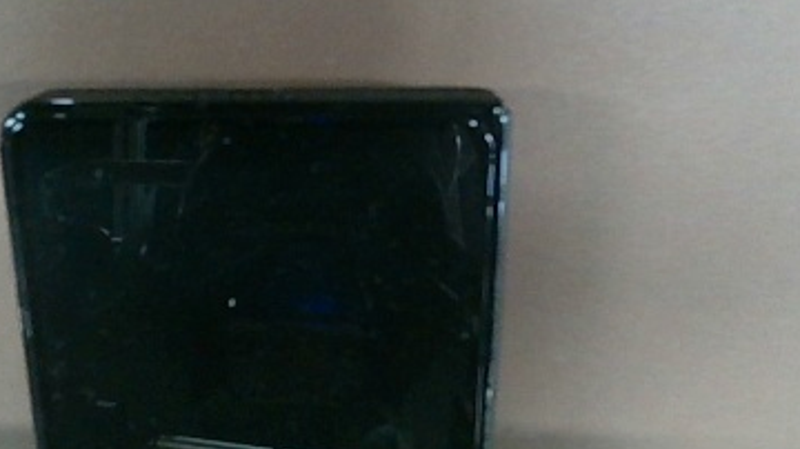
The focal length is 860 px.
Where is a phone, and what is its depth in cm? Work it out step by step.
Pixel: (258, 267)
Opposite edges: (34, 405), (490, 405)
Size in pixels = 490 - 34 = 456 px
Physical size: about 6.7 cm
Distance from the camera = focal length * physical size / size in pixels = 860 * 6.7 / 456 = 12.6 cm
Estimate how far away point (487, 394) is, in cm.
12.4
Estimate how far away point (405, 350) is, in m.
0.121
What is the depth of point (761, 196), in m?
0.138
